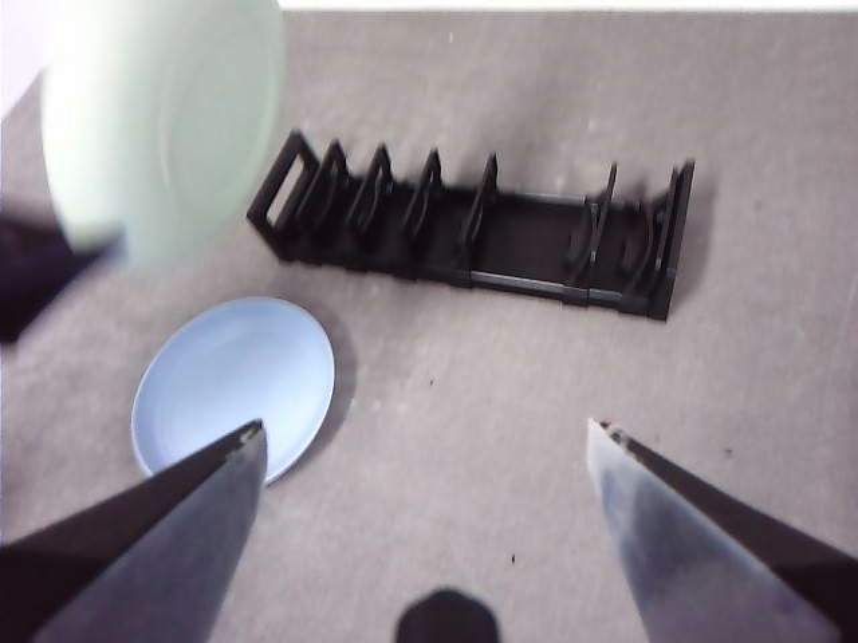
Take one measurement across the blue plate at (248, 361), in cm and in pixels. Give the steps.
Physical size ≈ 18.9 cm
Edge pixels: (141, 380), (331, 395)
Apparent size = √((331 - 141)² + (395 - 380)²) = 191 px
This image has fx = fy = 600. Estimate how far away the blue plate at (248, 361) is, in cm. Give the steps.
Depth = focal length · physical size / apparent size = 600 · 18.9 / 191 = 59.4 cm
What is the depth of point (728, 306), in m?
0.53
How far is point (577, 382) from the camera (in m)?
0.52
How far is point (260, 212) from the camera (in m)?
0.60
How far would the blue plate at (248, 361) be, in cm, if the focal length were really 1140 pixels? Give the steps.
Depth = focal length · physical size / apparent size = 1140 · 18.9 / 191 = 112.8 cm
